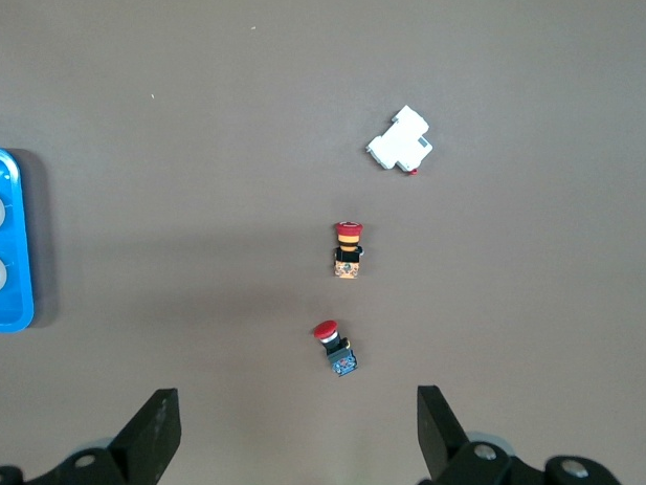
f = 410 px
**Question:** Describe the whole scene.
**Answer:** Two small toy figures with red tops lie near the middle of a plain grey-brown surface, with a white toy-like piece above and to the right of them. Part of a bright blue object with white round spots shows at the left edge. Two black gripper fingers reach in from the bottom corners.

**Question:** Depth estimate for the surface at [172, 175], please.
**Answer:** 58.0 cm.

**Question:** distance from camera to the surface at [616, 216]?
**Answer:** 59.0 cm.

**Question:** How far back from the lens is the surface at [349, 285]?
**Answer:** 60.6 cm.

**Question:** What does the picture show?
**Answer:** A robot gripper's view down onto a plain surface with two small toy figures, a small white object and part of a blue object.

**Question:** Is distance camera to the surface at [633, 180] smaller than 20 cm? Yes or no?
**Answer:** No.

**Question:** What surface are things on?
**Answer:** They are on a plain, smooth grey-brown surface.

